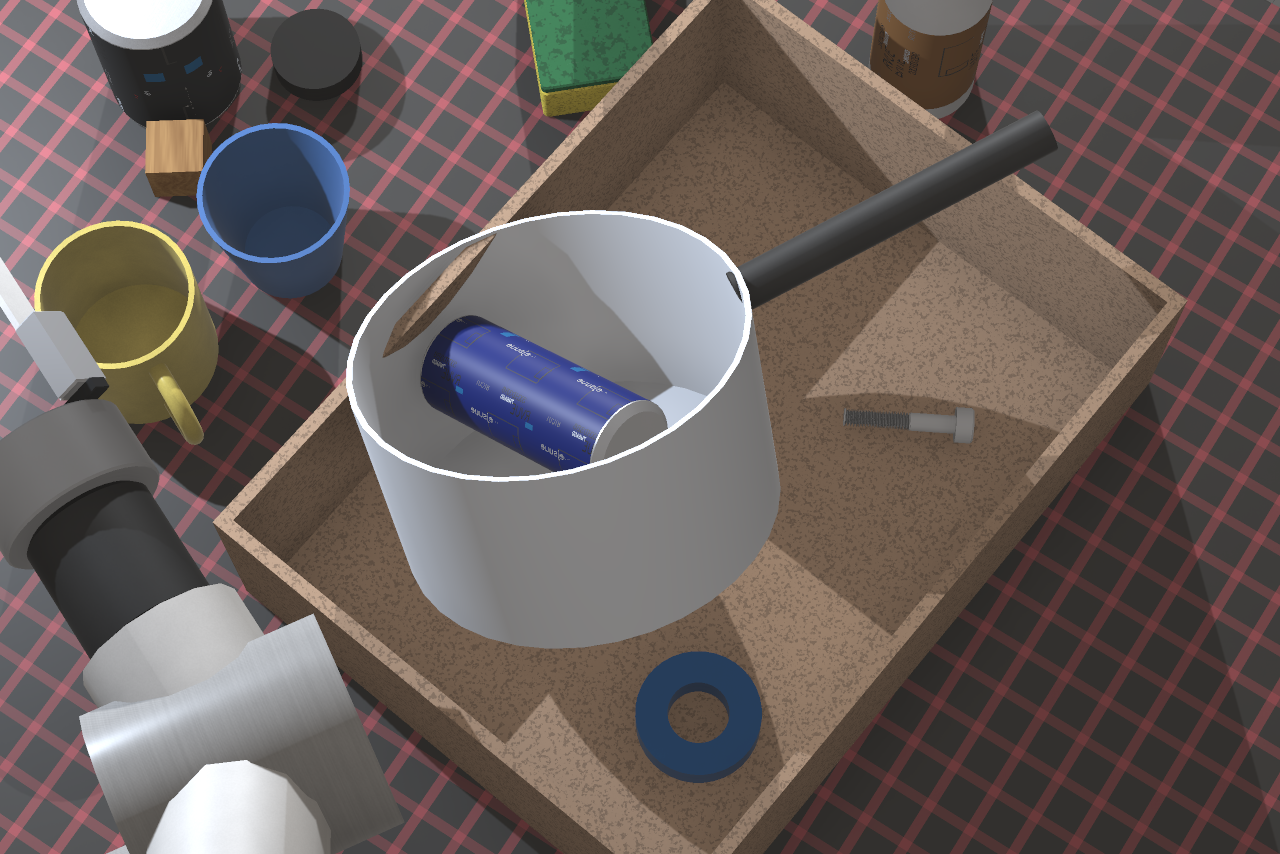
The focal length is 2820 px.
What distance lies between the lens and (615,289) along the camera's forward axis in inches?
57.46

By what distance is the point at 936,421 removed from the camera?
1508mm

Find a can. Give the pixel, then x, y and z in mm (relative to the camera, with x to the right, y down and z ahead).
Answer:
(165, 56), at (-252, -197, 1499)

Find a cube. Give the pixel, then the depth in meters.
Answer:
(176, 156), 1.548 meters

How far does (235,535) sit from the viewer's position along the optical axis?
1.38m

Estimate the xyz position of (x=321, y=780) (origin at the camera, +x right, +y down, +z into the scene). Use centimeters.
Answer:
(-13.0, 14.4, 114.6)

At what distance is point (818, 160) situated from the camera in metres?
1.58

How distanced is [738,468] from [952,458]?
0.21 metres

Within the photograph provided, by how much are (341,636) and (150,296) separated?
10.59 inches

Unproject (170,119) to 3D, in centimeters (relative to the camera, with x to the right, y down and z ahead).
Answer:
(-26.1, -17.1, 156.7)

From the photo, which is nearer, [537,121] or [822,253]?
[822,253]

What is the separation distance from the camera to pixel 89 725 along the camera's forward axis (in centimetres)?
116.2

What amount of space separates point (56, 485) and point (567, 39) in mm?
489

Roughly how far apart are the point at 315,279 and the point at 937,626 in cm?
38.7

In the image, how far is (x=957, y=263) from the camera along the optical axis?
1554mm

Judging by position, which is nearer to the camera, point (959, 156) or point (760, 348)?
point (959, 156)

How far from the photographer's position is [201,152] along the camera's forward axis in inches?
60.98

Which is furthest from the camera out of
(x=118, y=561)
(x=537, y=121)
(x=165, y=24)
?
(x=537, y=121)

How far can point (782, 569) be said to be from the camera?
4.909 feet
